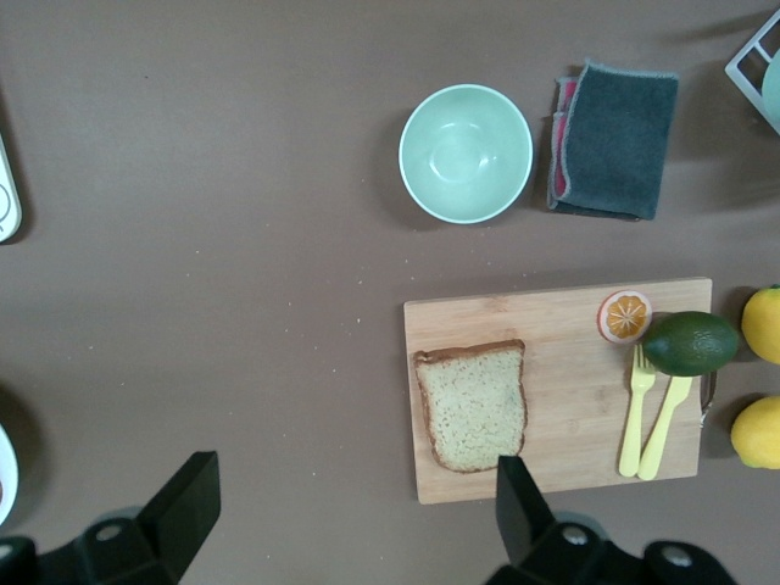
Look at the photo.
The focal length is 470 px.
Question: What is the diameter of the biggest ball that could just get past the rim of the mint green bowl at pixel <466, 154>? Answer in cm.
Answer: 11

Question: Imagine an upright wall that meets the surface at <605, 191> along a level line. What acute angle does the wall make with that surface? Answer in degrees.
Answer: 72

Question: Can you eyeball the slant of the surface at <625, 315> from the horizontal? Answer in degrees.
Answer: 2

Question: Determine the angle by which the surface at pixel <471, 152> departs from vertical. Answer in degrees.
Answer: 79

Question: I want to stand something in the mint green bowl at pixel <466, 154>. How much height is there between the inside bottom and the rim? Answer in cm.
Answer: 4

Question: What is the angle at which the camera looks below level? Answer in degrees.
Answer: 78

